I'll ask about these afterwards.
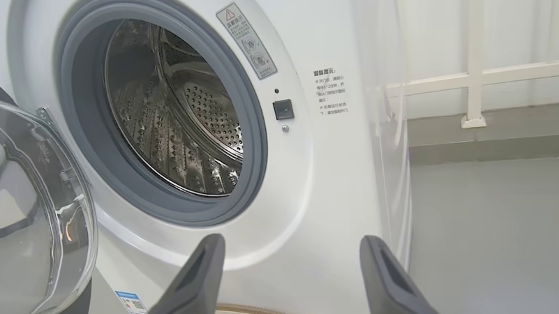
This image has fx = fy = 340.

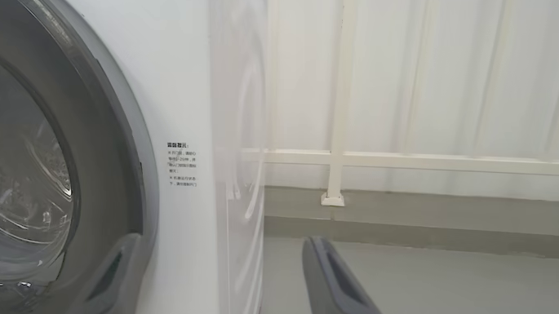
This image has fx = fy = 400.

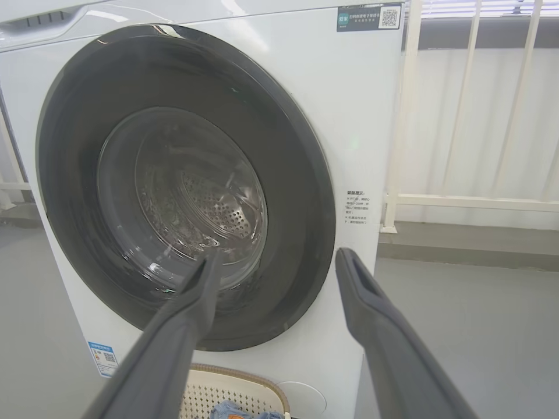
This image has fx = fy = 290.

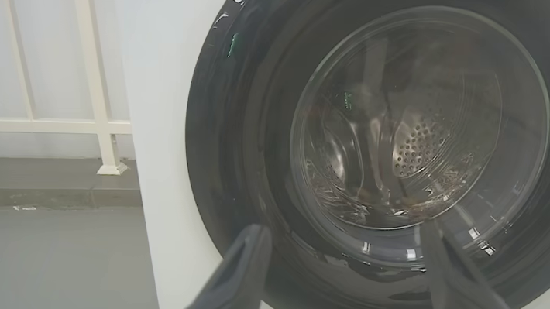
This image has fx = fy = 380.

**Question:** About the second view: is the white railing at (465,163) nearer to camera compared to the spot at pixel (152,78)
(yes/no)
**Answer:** No

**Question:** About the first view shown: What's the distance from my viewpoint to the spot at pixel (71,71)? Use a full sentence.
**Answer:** Seen from the camera, the spot at pixel (71,71) lies at a depth of 50.3 cm.

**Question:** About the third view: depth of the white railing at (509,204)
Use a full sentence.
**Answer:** The image puts the white railing at (509,204) at a depth of 116.9 cm.

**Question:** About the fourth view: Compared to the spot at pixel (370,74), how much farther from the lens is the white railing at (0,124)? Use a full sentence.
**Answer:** Behind the spot at pixel (370,74), at a greater camera distance, sits the white railing at (0,124), by 95.0 cm.

